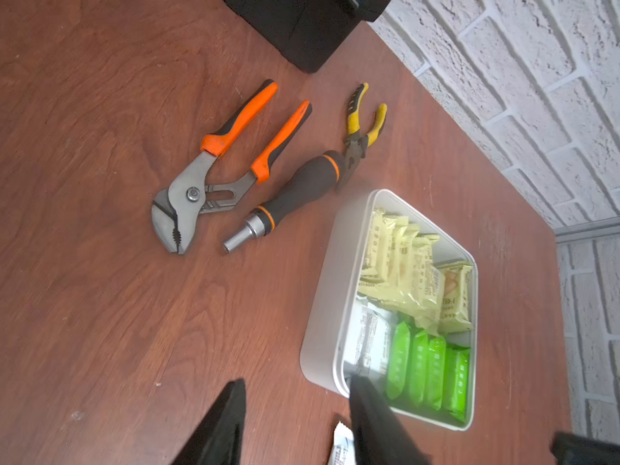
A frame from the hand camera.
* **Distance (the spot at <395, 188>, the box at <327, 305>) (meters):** 0.21
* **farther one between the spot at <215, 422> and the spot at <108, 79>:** spot at <108, 79>
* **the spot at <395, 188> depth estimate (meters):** 0.37
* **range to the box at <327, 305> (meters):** 0.24
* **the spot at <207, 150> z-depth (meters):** 0.22
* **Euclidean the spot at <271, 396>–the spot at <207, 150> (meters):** 0.20
